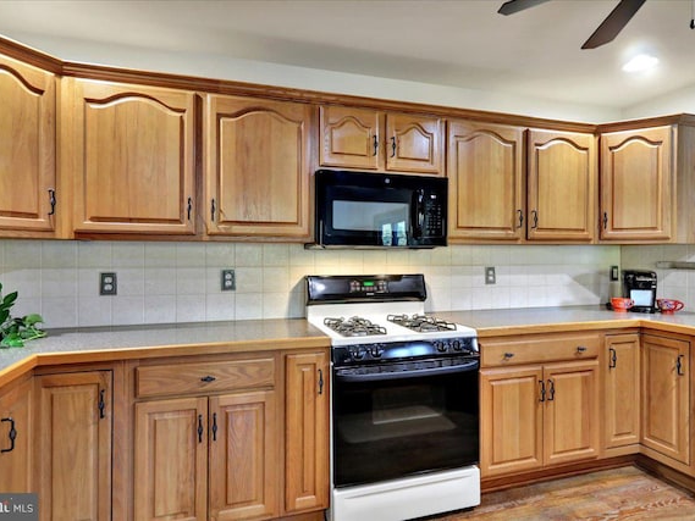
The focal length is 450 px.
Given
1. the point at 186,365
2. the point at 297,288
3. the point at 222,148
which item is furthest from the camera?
the point at 297,288

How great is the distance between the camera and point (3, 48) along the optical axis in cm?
179

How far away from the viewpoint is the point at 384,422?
2.14m

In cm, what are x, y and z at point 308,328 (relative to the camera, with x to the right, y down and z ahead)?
(-20, 35, 229)

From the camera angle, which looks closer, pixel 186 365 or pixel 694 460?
pixel 186 365

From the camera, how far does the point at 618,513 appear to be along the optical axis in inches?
89.2

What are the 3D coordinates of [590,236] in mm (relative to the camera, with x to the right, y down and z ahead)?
(1615, -162, 2979)

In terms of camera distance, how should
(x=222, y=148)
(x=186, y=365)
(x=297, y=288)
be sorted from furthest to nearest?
(x=297, y=288)
(x=222, y=148)
(x=186, y=365)

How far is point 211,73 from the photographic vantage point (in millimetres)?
2518

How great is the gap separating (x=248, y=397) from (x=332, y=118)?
148 centimetres

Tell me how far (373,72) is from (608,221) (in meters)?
1.82

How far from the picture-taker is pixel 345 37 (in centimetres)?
228

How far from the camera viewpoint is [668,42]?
7.65 ft

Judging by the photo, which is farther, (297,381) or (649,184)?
(649,184)

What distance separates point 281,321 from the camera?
252 centimetres

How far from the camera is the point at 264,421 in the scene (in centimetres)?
199

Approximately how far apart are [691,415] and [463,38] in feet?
7.64

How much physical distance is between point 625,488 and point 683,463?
33cm

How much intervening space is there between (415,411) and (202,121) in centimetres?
179

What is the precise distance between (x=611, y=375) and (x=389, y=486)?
1.47m

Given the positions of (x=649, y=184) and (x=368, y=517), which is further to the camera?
(x=649, y=184)

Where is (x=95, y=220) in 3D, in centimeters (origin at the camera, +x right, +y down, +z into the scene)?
(-118, -19, 208)

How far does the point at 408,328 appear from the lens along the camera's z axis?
2.31 meters
